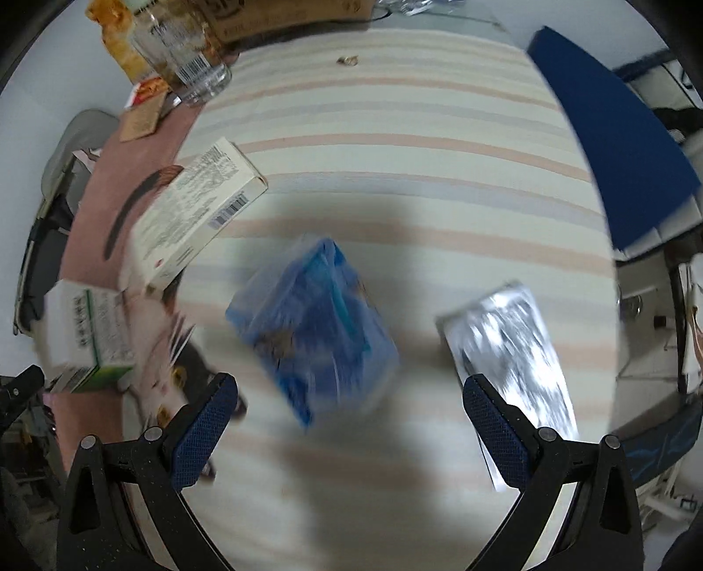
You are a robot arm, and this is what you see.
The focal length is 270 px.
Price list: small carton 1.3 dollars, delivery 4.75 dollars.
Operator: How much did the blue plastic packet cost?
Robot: I can't tell what the blue plastic packet cost from the photo.
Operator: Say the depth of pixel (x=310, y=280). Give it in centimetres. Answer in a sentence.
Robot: The depth is 13.2cm.
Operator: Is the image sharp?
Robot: No, it looks somewhat blurry, including around the objects in the middle.
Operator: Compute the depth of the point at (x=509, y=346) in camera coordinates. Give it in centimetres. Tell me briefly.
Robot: 13.5cm, roughly.
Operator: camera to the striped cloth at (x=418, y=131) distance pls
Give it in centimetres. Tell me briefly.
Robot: Close to 17.5cm.
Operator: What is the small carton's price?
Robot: The small carton is listed at 1.3 dollars.
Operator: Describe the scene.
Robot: A gripper with two dark fingers reaches over a table with a pale striped covering. A blue plastic packet lies in the middle, with a silvery flat pack to the right and white boxes to the left. More items sit near the far edge, and a dark blue surface is visible at the upper right.
